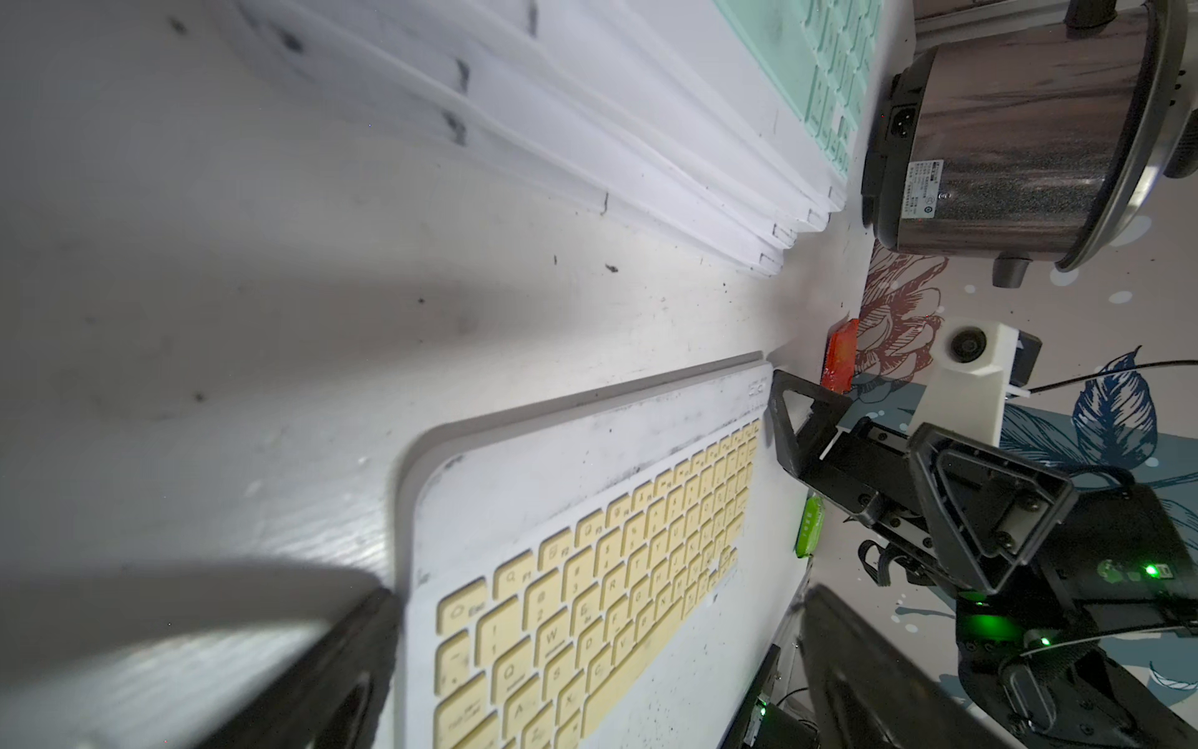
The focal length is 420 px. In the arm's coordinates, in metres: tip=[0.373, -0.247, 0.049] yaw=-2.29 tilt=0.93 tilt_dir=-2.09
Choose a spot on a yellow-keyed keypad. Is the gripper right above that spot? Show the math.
Yellow-keyed keypad: pixel (551, 630)
Spot straight below the gripper: (504, 543)
Error right in the picture ≈ 0.015 m
Error up in the picture ≈ -0.041 m
Picture right, in the arm's axes = (cos(yaw), sin(yaw)) = (cos(-2.29), sin(-2.29)) = (-0.659, -0.752)
Picture up, in the arm's axes = (-sin(yaw), cos(yaw)) = (0.752, -0.659)
Move = error right × picture right + error up × picture up = 0.015 × (-0.659, -0.752) + (-0.041) × (0.752, -0.659) = (-0.041, 0.016) m
Goal = tip + move = (0.373, -0.247) + (-0.041, 0.016) = (0.332, -0.231) m
Distance to move = √((-0.041)² + 0.016²) = 0.044 m
Lined up (within 0.02 m)? 0.044 ≥ 0.02, so no
